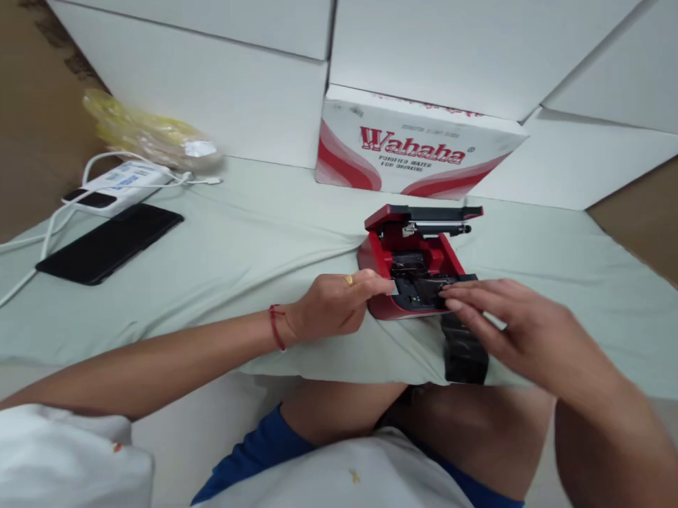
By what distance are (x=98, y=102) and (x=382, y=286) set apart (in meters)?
0.532

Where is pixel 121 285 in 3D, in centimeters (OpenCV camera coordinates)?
(-28.1, 5.3, 30.3)

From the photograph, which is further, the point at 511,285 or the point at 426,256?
the point at 426,256

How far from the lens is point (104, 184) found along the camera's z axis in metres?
0.358

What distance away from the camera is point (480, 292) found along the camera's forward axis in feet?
0.643

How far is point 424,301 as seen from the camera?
0.243m

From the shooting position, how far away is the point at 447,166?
413 mm

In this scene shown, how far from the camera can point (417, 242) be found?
1.124 feet

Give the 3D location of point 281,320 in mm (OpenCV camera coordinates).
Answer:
(-64, 97, 251)

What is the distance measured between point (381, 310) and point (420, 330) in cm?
6.8

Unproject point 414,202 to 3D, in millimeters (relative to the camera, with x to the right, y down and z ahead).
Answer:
(163, -147, 472)

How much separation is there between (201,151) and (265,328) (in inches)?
15.11

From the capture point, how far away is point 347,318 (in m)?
0.226

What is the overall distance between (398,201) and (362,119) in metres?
0.198

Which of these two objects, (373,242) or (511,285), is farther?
(373,242)

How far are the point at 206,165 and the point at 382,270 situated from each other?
0.417 meters

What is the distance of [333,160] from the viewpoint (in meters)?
0.418

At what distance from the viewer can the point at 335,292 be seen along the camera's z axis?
0.709ft

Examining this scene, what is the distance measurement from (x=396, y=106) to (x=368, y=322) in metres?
0.428

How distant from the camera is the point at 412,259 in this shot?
12.86 inches
